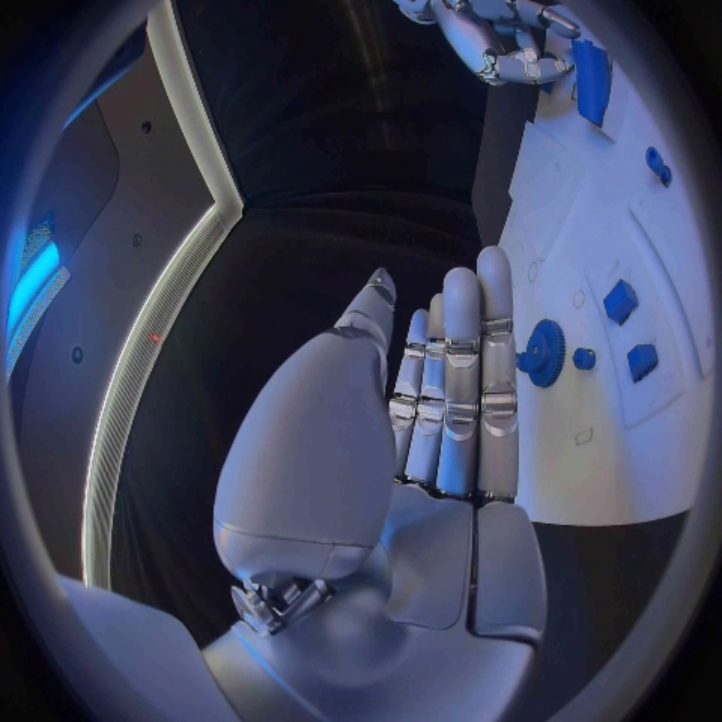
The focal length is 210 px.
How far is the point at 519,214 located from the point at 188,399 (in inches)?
49.71

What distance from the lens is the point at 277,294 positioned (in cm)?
90.6

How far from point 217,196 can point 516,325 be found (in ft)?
5.967

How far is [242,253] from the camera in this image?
3.633 ft

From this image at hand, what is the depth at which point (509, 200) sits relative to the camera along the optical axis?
285 mm

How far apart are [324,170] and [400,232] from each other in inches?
25.40

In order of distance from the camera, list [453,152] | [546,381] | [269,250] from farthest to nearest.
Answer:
[269,250], [453,152], [546,381]

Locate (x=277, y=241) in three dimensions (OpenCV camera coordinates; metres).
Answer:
(-0.506, -0.568, 1.074)

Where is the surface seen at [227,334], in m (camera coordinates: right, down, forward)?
(-0.660, -0.107, 0.874)

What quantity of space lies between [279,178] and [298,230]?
48.1 centimetres

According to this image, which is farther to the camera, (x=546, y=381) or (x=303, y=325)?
(x=303, y=325)

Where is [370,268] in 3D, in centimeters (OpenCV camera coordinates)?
(3.0, -32.1, 84.9)

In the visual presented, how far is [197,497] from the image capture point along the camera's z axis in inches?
24.33

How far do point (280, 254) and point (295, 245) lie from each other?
91 millimetres

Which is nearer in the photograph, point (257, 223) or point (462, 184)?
point (462, 184)

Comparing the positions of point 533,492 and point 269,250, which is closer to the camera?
point 533,492

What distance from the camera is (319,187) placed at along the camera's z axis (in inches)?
46.05

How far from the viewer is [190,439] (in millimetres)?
705

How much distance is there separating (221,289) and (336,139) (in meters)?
0.958

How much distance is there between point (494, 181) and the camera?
0.357 m

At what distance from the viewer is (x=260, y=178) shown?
116.9cm

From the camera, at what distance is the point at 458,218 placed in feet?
2.974

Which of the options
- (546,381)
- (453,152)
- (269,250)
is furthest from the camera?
(269,250)
